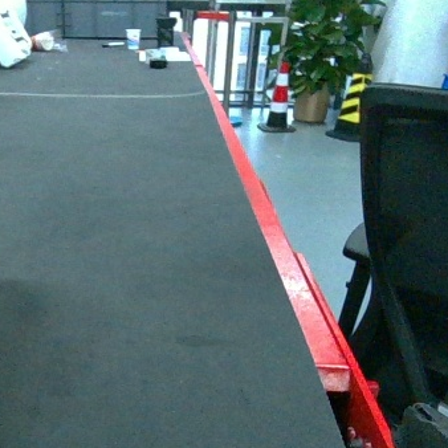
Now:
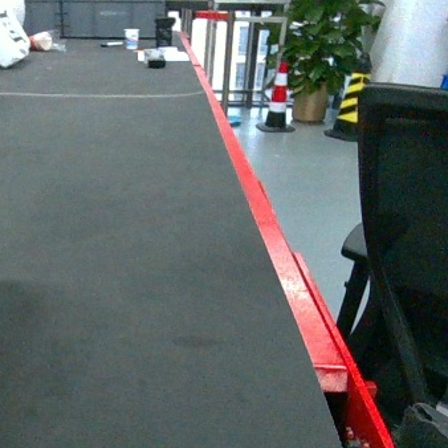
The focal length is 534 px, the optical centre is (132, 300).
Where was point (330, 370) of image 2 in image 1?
[333, 369]
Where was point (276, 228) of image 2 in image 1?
[278, 228]
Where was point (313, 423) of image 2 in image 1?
[315, 422]
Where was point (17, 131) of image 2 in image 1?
[19, 131]
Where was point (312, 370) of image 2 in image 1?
[314, 370]
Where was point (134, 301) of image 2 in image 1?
[136, 301]
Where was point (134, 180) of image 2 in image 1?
[136, 180]
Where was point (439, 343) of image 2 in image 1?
[441, 344]
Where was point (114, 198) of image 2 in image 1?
[116, 198]
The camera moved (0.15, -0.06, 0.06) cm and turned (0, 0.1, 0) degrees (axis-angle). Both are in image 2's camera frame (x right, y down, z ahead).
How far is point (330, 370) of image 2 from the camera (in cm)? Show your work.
Match in image 1: (333, 369)
Lens distortion: small
With the camera's turn undone = (333, 369) rotated by (0, -0.1, 0) degrees = (332, 369)
Shift in x = 332 − 330 = 2 px, too small to triangulate
Estimated depth ≈ 46.2 cm
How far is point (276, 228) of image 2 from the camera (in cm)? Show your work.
Match in image 1: (278, 228)
Lens distortion: small
With the camera's turn undone = (278, 228) rotated by (0, -0.1, 0) degrees = (277, 228)
Shift in x = 277 − 276 = 1 px, too small to triangulate
Estimated depth ≈ 71.8 cm
